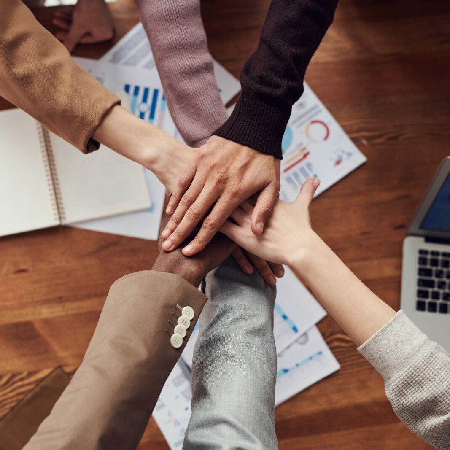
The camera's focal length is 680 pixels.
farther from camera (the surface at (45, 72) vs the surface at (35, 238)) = The surface at (35, 238)
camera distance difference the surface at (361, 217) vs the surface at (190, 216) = 6.6 inches
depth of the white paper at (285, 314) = 43.2 inches
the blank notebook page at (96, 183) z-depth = 43.4 inches
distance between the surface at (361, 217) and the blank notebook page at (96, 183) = 17.1 inches
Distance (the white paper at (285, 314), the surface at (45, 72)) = 20.4 inches
